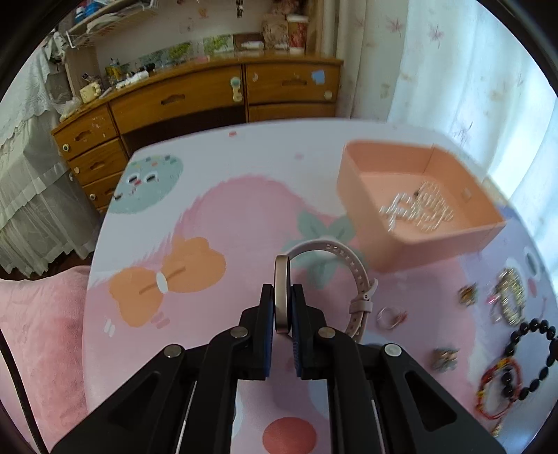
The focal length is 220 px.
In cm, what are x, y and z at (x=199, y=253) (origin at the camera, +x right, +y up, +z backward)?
(-6.5, -1.4, -17.1)

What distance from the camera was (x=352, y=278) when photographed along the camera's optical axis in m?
0.158

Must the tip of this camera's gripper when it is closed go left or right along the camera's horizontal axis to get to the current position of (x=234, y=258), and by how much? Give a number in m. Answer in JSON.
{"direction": "left", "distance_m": 0.034}

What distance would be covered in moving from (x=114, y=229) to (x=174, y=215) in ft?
0.254

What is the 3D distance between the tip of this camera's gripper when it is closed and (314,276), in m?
0.041

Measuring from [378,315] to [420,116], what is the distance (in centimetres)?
52.5

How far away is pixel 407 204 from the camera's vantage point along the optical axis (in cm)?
20.3

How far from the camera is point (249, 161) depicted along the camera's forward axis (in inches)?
9.64

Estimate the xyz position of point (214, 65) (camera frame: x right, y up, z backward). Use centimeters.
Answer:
(-20.0, 54.1, -49.5)

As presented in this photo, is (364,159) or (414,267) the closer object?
(414,267)

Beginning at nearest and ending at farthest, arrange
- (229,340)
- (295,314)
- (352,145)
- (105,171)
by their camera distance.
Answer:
(229,340) < (295,314) < (352,145) < (105,171)

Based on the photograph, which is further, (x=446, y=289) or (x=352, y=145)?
(x=352, y=145)

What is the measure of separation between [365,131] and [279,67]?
1.543 feet

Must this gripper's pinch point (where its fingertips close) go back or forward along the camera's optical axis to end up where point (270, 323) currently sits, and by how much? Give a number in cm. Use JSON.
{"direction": "back", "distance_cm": 4.2}

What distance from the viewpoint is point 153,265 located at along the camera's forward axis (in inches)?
6.42

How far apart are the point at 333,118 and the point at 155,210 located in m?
0.772

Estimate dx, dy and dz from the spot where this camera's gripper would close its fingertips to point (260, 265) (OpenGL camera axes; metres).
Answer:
(-0.013, 0.013, -0.034)

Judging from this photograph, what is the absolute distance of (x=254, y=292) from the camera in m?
0.152

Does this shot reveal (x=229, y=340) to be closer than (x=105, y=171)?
Yes

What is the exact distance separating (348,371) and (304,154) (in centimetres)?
24.6

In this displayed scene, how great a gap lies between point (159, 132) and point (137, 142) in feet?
0.345

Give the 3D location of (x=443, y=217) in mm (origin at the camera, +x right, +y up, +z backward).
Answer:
(191, 23, -193)

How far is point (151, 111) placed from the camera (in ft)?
1.829

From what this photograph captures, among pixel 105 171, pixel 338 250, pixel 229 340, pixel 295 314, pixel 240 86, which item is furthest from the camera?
pixel 105 171

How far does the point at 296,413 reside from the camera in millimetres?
101

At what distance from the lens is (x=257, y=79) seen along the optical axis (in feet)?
1.858

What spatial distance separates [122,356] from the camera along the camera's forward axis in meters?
0.115
